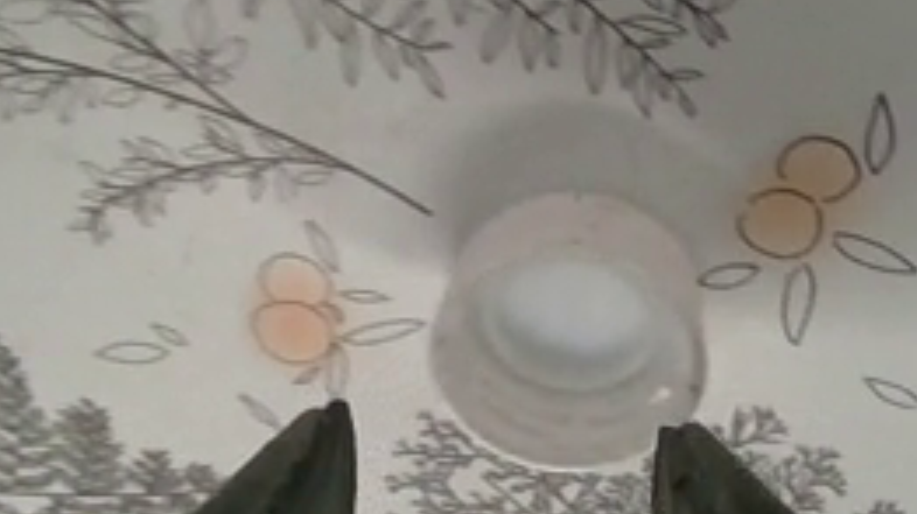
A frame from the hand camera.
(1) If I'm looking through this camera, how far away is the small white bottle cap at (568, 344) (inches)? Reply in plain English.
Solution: Relative to the camera, the small white bottle cap at (568, 344) sits at a depth of 6.6in.
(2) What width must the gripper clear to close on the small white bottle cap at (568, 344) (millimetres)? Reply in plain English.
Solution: The width of the small white bottle cap at (568, 344) is 32mm.
